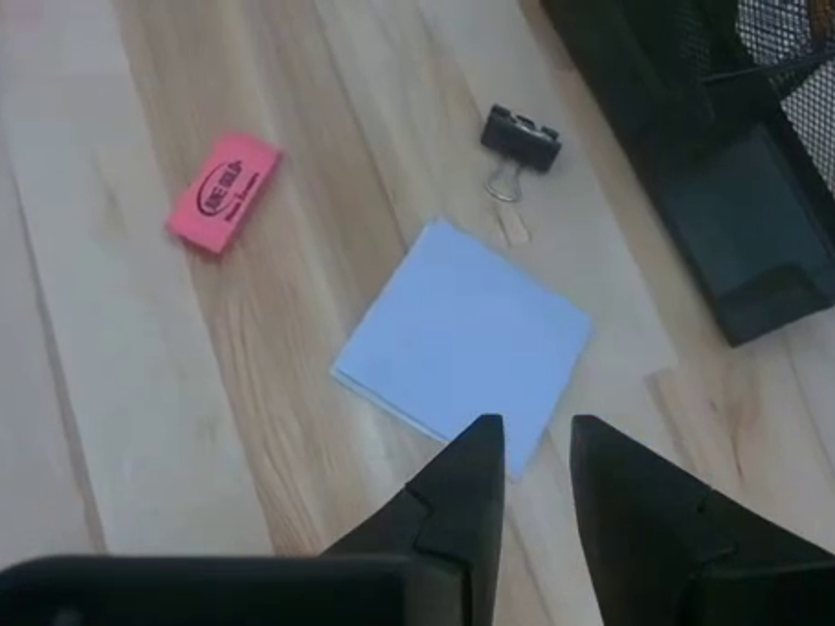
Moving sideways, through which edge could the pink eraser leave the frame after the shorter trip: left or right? left
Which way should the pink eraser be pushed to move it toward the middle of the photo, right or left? right
